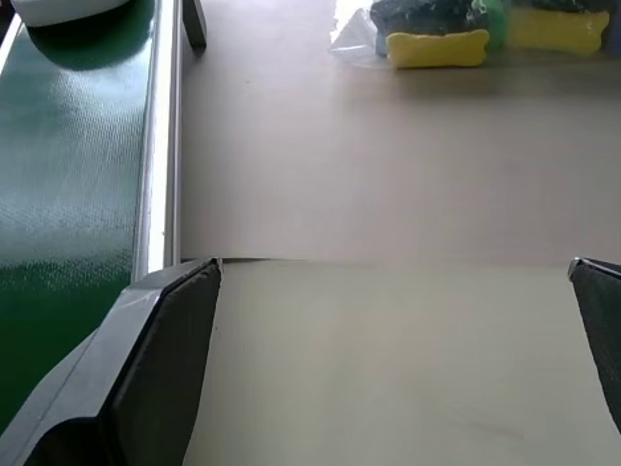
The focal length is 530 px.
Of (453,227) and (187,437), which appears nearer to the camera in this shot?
(187,437)

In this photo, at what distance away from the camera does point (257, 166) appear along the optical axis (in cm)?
32.3

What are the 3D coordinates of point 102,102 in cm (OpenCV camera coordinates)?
(-10.0, -6.3, 25.9)

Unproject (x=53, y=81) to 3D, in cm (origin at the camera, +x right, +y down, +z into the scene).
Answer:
(-13.1, -7.8, 27.7)

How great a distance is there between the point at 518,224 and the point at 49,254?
0.217 metres

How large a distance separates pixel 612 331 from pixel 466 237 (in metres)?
0.185

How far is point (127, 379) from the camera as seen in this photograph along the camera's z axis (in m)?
0.065

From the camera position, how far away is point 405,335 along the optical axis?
9.10 inches

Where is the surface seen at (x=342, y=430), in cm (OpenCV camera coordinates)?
(1.3, 8.0, 20.5)

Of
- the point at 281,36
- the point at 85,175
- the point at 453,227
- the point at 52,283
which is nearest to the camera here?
the point at 52,283

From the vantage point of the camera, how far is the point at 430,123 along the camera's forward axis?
1.095 ft

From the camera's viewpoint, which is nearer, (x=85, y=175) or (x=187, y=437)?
(x=187, y=437)

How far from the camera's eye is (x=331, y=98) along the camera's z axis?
36.2cm

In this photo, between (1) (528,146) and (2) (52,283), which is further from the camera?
(1) (528,146)

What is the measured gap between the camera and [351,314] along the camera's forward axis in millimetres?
243

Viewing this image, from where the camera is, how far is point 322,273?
26.1 cm

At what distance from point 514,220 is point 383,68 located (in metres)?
0.166

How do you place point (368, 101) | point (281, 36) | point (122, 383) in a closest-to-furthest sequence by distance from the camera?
point (122, 383)
point (368, 101)
point (281, 36)

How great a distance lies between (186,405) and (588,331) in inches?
2.90

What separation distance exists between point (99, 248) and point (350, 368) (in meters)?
0.112

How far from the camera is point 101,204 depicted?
0.691ft

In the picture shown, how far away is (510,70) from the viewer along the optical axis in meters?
0.362

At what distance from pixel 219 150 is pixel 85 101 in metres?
0.092
